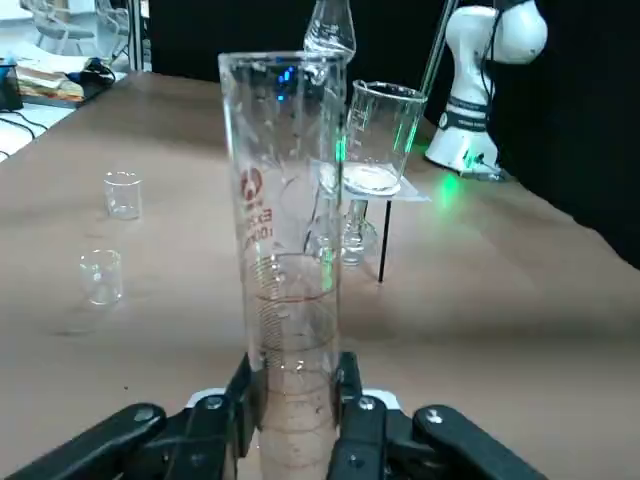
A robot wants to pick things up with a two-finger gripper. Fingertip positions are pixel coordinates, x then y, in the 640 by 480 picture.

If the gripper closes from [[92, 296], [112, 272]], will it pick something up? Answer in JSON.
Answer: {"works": true}

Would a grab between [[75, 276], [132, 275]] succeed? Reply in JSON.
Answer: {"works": true}

